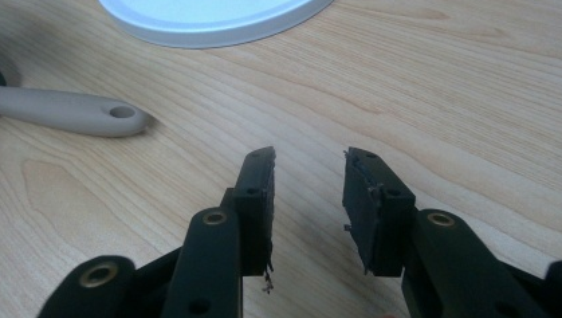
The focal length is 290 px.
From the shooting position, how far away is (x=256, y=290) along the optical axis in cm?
11.9

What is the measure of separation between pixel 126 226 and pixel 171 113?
2.65 inches

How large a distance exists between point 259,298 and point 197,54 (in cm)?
15.4

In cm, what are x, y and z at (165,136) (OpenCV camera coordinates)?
(-6.4, -1.3, 16.2)

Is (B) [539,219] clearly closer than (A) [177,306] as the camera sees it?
No

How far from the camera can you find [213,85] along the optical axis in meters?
0.18

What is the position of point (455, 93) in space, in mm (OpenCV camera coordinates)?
(97, -36, 161)

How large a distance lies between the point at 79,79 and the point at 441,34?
0.24 m

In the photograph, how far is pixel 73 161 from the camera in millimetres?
158

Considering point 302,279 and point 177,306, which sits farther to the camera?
point 302,279

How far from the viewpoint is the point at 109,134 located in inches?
6.03

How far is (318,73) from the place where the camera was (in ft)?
0.58

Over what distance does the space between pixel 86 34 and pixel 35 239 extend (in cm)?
15.3

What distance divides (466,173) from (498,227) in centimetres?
2.7

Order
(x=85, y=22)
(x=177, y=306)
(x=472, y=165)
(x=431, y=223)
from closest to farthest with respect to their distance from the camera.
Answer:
(x=177, y=306)
(x=431, y=223)
(x=472, y=165)
(x=85, y=22)

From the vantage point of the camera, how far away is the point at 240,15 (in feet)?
0.63

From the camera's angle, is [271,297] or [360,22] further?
[360,22]

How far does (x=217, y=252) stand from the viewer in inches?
2.38

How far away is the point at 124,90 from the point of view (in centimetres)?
18.2

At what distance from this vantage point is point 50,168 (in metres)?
0.16

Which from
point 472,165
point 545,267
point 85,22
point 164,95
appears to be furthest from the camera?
point 85,22

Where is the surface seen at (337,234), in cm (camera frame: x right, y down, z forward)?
(2.5, 3.3, 12.8)
